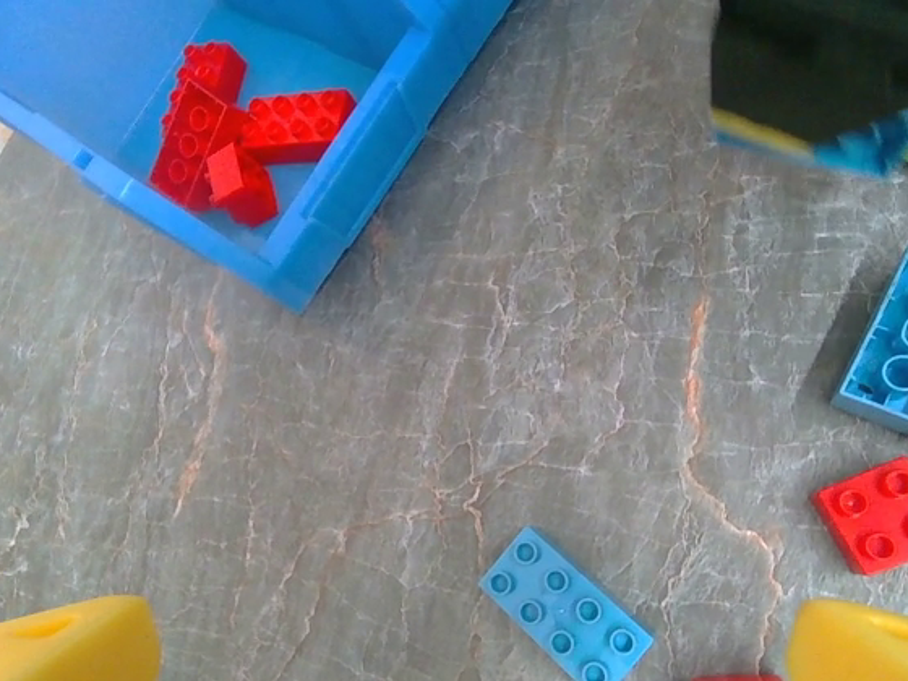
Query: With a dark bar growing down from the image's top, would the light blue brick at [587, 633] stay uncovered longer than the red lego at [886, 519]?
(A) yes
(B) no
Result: A
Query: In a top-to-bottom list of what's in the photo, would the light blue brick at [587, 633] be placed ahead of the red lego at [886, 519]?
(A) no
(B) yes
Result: A
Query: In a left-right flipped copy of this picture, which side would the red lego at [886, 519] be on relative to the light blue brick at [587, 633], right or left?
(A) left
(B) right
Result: A
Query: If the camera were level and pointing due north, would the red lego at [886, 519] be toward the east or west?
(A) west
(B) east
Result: B
